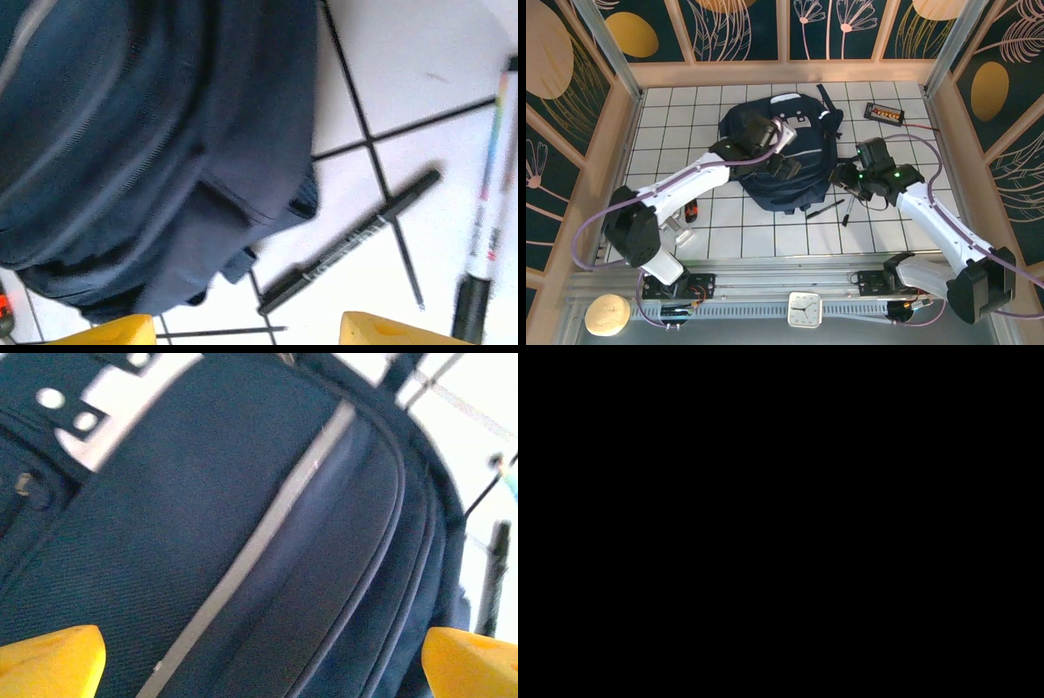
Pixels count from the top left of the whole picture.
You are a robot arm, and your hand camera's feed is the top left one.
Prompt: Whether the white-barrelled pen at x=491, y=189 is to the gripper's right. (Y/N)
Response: Y.

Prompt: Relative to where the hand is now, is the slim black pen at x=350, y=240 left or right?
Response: Right.

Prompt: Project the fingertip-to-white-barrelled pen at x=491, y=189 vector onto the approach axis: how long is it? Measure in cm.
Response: 9.2 cm.

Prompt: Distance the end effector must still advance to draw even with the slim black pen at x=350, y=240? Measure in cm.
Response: 11.2 cm.

